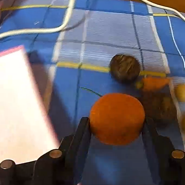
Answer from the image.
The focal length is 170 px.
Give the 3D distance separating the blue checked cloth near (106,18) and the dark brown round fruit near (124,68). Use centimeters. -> 14.1 cm
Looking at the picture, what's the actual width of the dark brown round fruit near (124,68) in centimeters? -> 4.3 cm
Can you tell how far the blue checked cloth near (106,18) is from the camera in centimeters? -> 31.3 cm
